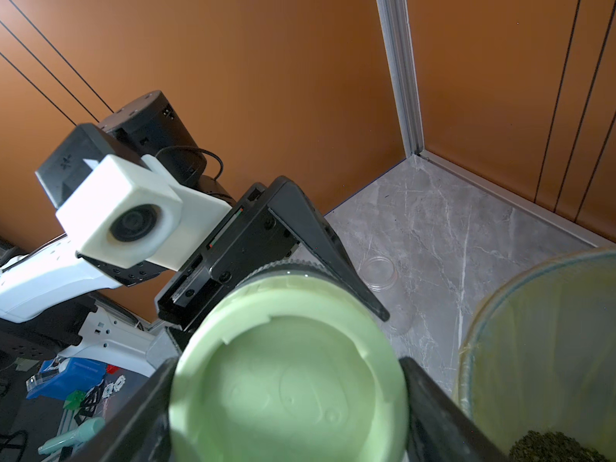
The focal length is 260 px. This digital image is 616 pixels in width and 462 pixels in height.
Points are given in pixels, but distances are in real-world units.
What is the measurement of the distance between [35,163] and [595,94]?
0.974 m

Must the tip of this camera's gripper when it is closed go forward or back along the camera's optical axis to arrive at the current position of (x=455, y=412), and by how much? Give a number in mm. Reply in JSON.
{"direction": "back", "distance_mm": 26}

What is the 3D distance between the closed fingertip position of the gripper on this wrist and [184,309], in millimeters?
94

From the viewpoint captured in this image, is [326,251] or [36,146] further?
[36,146]

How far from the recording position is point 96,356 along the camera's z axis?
38.9 centimetres

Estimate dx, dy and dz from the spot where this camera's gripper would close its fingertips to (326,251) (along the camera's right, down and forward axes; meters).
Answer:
(0.016, -0.039, 0.039)

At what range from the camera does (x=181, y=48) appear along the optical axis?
48.6cm

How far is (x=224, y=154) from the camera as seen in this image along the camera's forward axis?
626mm

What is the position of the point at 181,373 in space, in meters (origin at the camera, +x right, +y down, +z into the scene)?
(-0.037, 0.039, 0.074)

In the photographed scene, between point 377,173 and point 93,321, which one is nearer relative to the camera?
point 93,321

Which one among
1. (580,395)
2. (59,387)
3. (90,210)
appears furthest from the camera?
(59,387)

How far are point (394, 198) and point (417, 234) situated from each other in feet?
0.443

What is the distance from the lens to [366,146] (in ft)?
2.550

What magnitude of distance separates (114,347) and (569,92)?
0.798 meters

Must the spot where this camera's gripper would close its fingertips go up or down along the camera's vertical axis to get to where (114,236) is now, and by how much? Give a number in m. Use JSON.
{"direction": "up", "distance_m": 0.047}

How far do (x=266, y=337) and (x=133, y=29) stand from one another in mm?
602

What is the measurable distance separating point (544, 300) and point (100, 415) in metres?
0.972

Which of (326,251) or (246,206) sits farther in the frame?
(246,206)

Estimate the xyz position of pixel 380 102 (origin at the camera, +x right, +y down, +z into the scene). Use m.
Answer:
(0.195, -0.328, 0.718)

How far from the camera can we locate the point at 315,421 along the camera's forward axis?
0.086 metres

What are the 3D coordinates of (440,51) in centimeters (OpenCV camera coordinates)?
(28.3, -36.1, 57.3)

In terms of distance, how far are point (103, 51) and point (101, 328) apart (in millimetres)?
457

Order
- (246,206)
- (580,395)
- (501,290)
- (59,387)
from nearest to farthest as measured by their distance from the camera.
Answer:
(246,206), (501,290), (580,395), (59,387)

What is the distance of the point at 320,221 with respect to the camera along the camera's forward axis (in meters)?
0.148

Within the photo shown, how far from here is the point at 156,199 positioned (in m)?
0.096

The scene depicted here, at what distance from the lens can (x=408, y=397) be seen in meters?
0.082

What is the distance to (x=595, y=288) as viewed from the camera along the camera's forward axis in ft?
0.785
